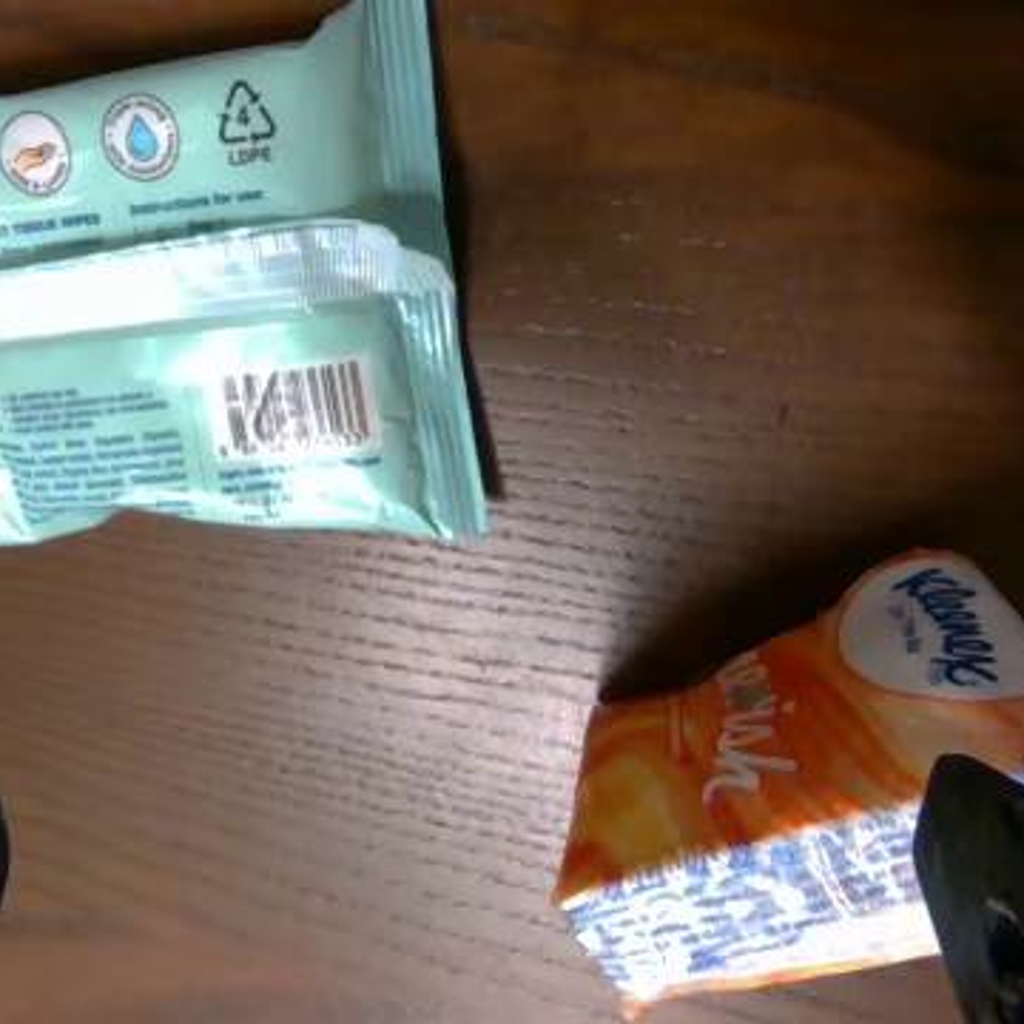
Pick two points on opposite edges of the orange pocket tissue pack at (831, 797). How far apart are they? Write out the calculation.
Real size ≈ 4.6 cm
Endpoints: (764, 645), (901, 957)
Size in the image = √((901 - 764)² + (957 - 645)²) = 341 px
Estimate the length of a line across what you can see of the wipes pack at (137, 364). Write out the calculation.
Real size ≈ 4.4 cm
Endpoints: (132, 248), (145, 510)
Size in the image = √((145 - 132)² + (510 - 248)²) = 262 px
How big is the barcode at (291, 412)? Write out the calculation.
Real size ≈ 2.7 cm
Endpoints: (215, 423), (373, 402)
Size in the image = √((373 - 215)² + (423 - 402)²) = 159 px
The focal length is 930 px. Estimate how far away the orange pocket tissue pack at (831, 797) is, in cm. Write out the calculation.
Depth = focal length × real size / size in the image = 930 × 4.6 / 341 = 12.5 cm
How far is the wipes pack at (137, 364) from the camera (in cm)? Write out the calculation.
Depth = focal length × real size / size in the image = 930 × 4.4 / 262 = 15.6 cm
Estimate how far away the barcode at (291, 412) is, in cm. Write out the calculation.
Depth = focal length × real size / size in the image = 930 × 2.7 / 159 = 15.8 cm
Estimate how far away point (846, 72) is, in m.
0.13
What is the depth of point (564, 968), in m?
0.20
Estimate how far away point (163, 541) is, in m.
0.19
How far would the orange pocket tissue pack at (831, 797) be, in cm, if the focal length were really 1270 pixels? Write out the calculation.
Depth = focal length × real size / size in the image = 1270 × 4.6 / 341 = 17.1 cm
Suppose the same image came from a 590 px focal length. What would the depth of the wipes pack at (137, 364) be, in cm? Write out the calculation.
Depth = focal length × real size / size in the image = 590 × 4.4 / 262 = 9.9 cm
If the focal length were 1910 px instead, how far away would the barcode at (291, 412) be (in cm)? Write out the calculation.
Depth = focal length × real size / size in the image = 1910 × 2.7 / 159 = 32.4 cm
